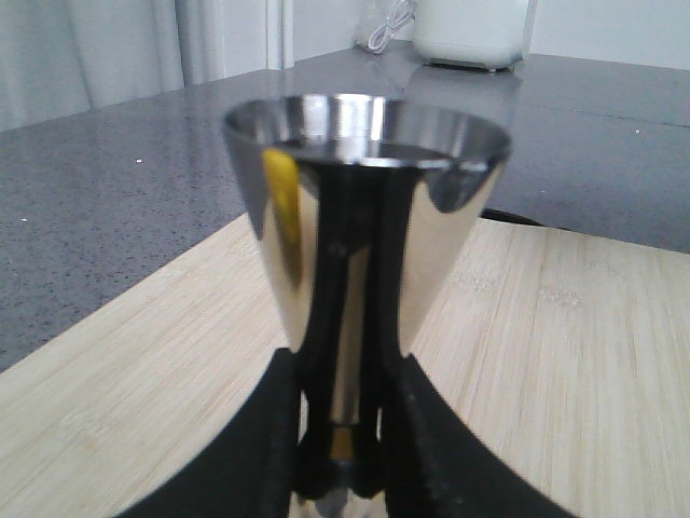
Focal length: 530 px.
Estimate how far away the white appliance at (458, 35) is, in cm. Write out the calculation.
Real span ~ 19.2 cm
Edges: (414, 35), (524, 35)
Apparent span = 524 - 414 = 110 px
Distance from the camera = focal length * real span / apparent span = 530 * 19.2 / 110 = 92.5 cm
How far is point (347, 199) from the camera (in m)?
0.066
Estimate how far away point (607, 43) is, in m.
1.148
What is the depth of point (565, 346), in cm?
22.9
